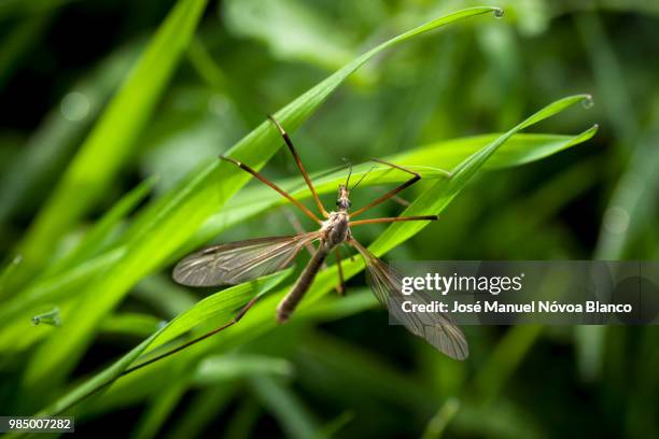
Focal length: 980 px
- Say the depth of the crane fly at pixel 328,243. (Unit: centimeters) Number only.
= 14.7
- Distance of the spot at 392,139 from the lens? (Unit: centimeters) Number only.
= 20.4
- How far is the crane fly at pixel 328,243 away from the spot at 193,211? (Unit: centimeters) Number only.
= 2.1
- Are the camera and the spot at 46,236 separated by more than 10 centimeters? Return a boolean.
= True
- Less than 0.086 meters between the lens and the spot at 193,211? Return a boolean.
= False
